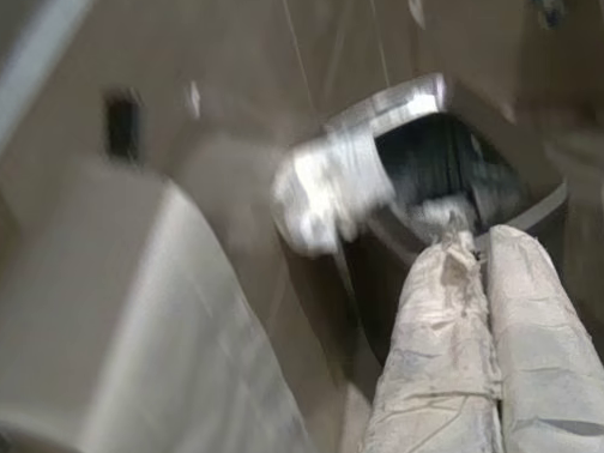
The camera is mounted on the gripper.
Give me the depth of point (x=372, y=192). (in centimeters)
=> The camera is 71.2 centimeters from point (x=372, y=192).
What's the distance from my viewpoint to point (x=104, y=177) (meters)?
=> It's roughly 0.298 meters from the lens.
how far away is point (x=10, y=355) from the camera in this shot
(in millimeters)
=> Approximately 251 millimeters.
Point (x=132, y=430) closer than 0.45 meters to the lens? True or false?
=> True
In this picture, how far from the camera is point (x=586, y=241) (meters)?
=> Its depth is about 1.078 meters.
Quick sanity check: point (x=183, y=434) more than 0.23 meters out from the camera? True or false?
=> True
